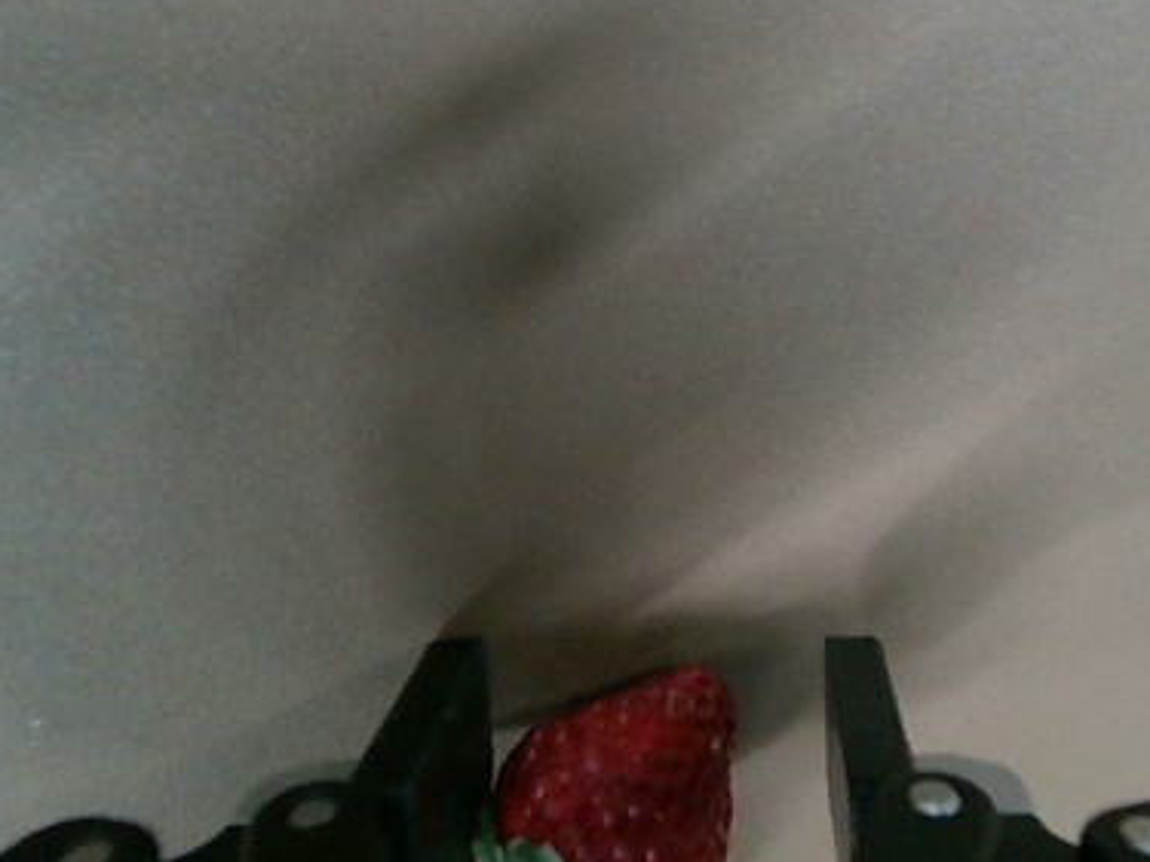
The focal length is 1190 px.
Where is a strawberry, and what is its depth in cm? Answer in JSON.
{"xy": [639, 796], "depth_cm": 14.7}
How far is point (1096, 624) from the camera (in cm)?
17.6
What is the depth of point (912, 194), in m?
0.144
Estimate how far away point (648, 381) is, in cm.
14.6
